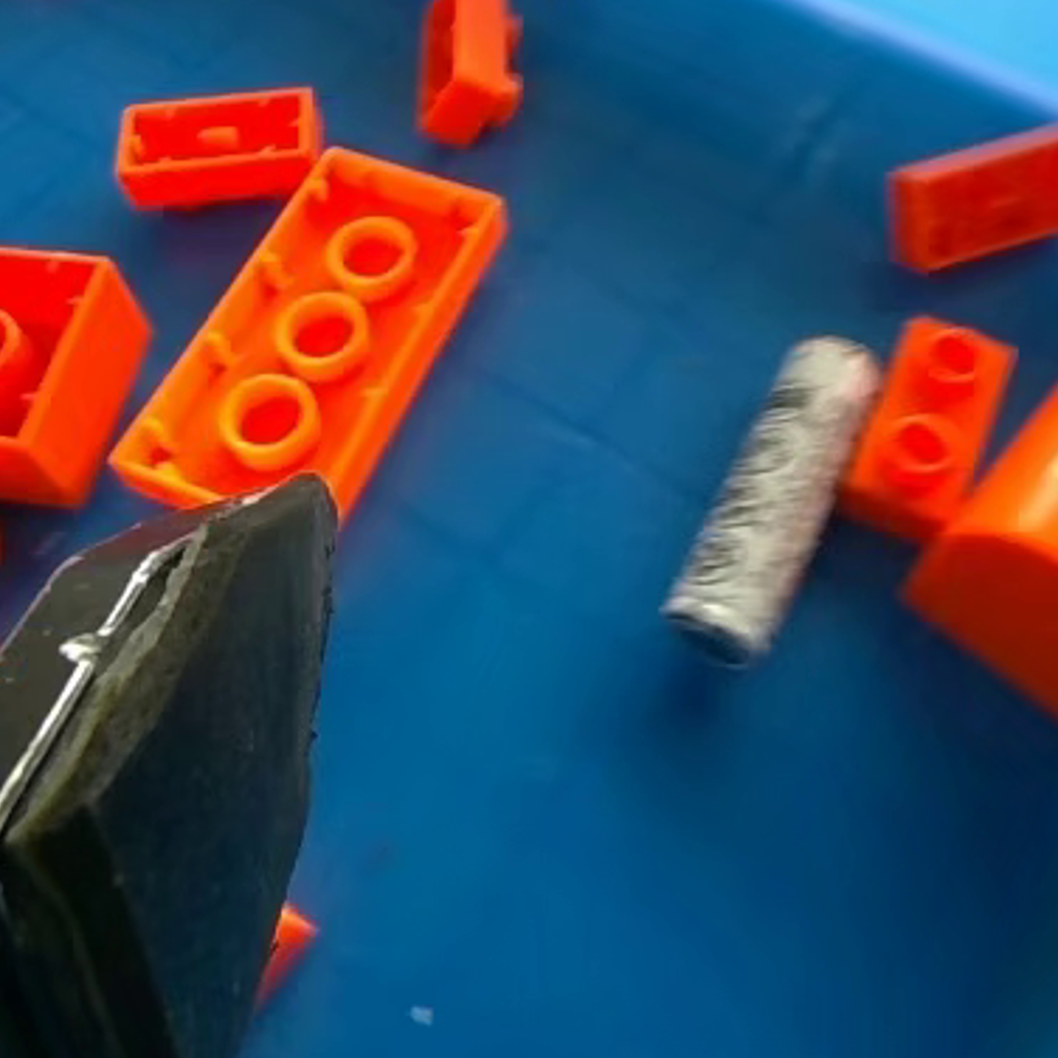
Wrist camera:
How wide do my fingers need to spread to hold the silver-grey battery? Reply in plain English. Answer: Around 1.4 centimeters, I'd say.
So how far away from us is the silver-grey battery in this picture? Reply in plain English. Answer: About 13.9 centimeters from the camera.
